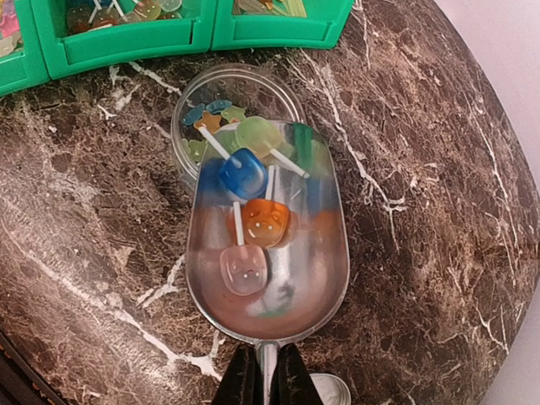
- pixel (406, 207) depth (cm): 29
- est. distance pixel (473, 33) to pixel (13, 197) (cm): 67
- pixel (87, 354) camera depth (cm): 17
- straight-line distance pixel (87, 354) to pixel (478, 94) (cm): 59
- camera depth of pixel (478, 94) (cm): 38
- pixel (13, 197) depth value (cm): 17
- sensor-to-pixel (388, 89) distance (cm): 30
